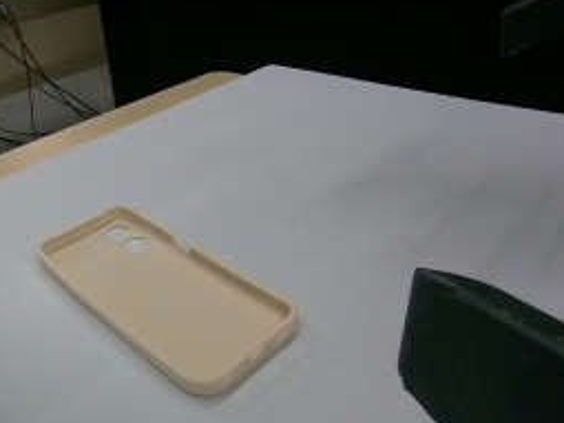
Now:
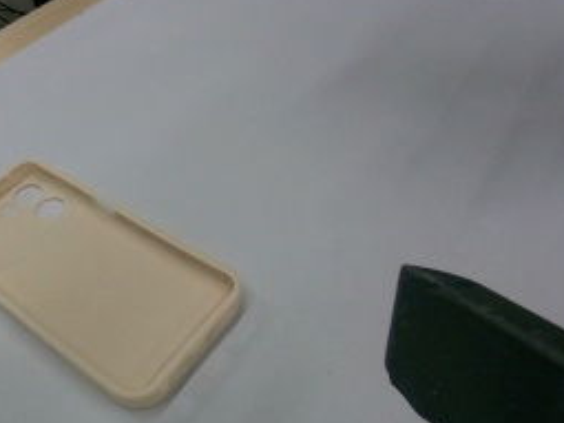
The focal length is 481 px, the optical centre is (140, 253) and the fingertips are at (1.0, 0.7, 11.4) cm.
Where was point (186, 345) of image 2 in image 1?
[246, 351]
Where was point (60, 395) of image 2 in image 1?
[135, 379]
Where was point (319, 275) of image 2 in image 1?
[364, 315]
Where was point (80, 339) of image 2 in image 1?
[155, 340]
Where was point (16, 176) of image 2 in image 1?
[108, 217]
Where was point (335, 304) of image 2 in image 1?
[377, 338]
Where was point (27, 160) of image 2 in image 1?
[119, 205]
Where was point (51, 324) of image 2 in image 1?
[131, 326]
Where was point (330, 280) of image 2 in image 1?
[373, 319]
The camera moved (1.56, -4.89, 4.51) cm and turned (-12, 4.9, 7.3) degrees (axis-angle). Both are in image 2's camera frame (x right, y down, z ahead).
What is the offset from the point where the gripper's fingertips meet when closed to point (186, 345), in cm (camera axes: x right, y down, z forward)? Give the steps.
In image 1: (246, 351)
Lens distortion: small
Without the rotation = (246, 351) rotated by (12, -4.9, -7.3) degrees = (207, 237)
Shift in y = 237 - 345 = -108 px
Pixels from centre = 237 - 253 = -16 px
Depth = (focal length · move down - pixels from centre · move ahead) / shift = (481 · (-4.89) - (-16) · 4.51) / (-108) = (-2352.09 - (-72.16)) / (-108) = -2279.93 / (-108) = 21.1 cm
Right of the camera = (x - centre x) · depth / focal length = (186 - 140) · 21.1 / 481 = 2.0 cm
Down from the camera = (y - centre y) · depth / focal length = (345 - 253) · 21.1 / 481 = 4.0 cm
From the fingertips = (right, down, depth) - fingertips = (2.0, 4.0, 21.1) - (1.0, 0.7, 11.4) = (1.0, 3.3, 9.7) cm
Is that point where the fingertips would close? no
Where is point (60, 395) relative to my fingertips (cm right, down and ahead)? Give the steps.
In image 1: (135, 379)
Lens distortion: small
Without the rotation = (135, 379) rotated by (12, -4.9, -7.3) degrees = (104, 278)
Shift in y = 278 - 395 = -117 px
Pixels from centre = 278 - 253 = 25 px
Depth = (focal length · move down - pixels from centre · move ahead) / shift = (481 · (-4.89) - 25 · 4.51) / (-117) = (-2352.09 - 112.75) / (-117) = -2464.84 / (-117) = 21.1 cm
Right of the camera = (x - centre x) · depth / focal length = (60 - 140) · 21.1 / 481 = -3.5 cm
Down from the camera = (y - centre y) · depth / focal length = (395 - 253) · 21.1 / 481 = 6.2 cm
From the fingertips = (right, down, depth) - fingertips = (-3.5, 6.2, 21.1) - (1.0, 0.7, 11.4) = (-4.5, 5.5, 9.7) cm
Is that point where the fingertips would close? no
